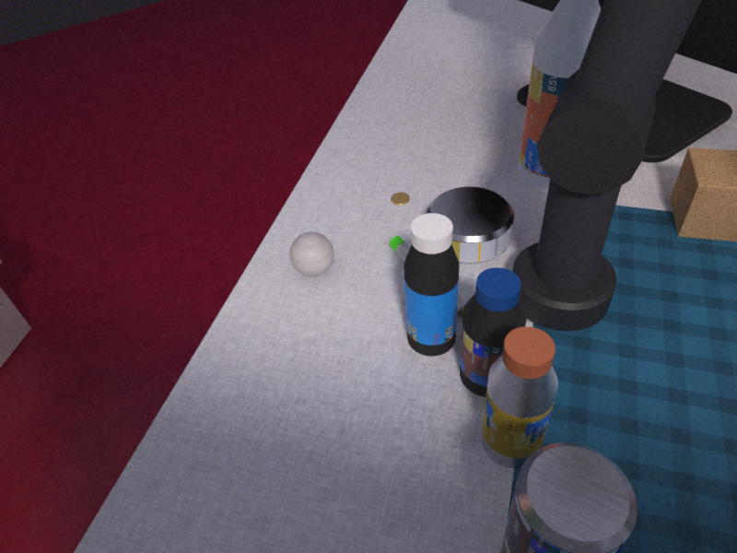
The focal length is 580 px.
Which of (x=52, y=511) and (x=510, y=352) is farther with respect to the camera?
(x=52, y=511)

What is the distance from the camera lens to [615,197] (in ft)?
1.401

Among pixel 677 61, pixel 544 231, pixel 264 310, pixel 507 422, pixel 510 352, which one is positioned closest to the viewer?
pixel 510 352

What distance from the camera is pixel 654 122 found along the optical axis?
0.698m

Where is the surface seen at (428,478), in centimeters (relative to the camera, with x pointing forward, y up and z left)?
(41.6, -14.5, -4.3)

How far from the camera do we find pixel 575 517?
258 mm

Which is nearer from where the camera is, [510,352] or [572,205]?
[510,352]

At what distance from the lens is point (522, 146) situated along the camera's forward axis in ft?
2.091

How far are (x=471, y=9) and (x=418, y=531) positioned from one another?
0.892 m

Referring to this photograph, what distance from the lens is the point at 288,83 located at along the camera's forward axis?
2.406 m

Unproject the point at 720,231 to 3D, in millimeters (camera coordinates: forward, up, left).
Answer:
(554, 43, -336)

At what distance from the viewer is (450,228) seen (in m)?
0.414

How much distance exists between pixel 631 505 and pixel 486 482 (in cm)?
16.0

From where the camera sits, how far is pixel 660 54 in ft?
1.108

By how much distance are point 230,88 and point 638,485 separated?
234.5cm

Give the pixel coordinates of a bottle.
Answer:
(431, 286)

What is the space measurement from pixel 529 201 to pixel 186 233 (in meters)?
1.350

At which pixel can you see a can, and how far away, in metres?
(476,222), 0.555 metres

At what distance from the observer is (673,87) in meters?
0.752

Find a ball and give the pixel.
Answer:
(311, 253)
